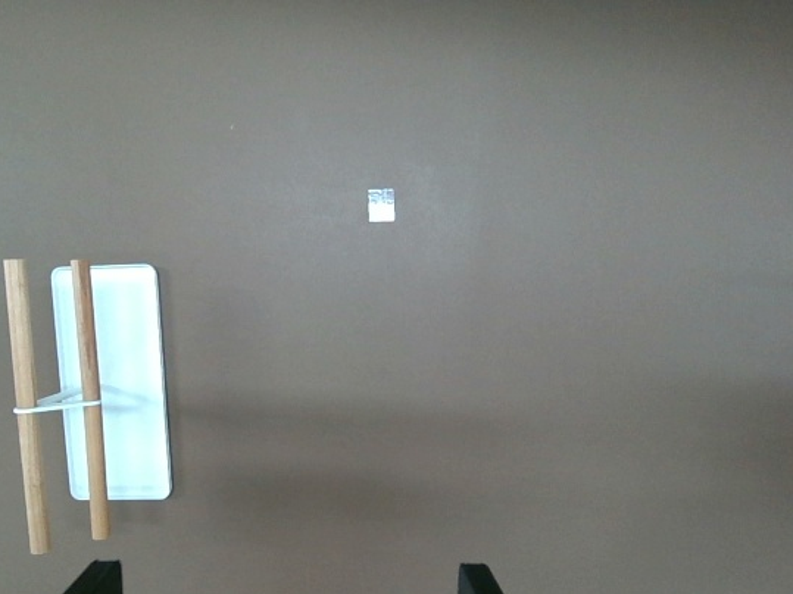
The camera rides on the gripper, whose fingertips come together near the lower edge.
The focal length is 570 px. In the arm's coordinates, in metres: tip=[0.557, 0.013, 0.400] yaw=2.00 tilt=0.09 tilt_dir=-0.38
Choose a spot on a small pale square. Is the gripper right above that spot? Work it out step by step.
Small pale square: at (384, 206)
Going straight down, the gripper lands at: (343, 362)
Gap right in the picture ≈ 0.042 m
Gap up in the picture ≈ 0.149 m
Picture right, in the arm's axes = (cos(yaw), sin(yaw)) = (cos(2.00), sin(2.00)) = (-0.416, 0.909)
Picture up, in the arm's axes = (-sin(yaw), cos(yaw)) = (-0.909, -0.416)
Move = gap right × picture right + gap up × picture up = 0.042 × (-0.416, 0.909) + 0.149 × (-0.909, -0.416) = (-0.153, -0.024) m
Goal = tip + move = (0.557, 0.013) + (-0.153, -0.024) = (0.404, -0.011) m
Distance to move = √((-0.153)² + (-0.024)²) = 0.155 m
Lined up (within 0.02 m)? 0.155 ≥ 0.02, so no
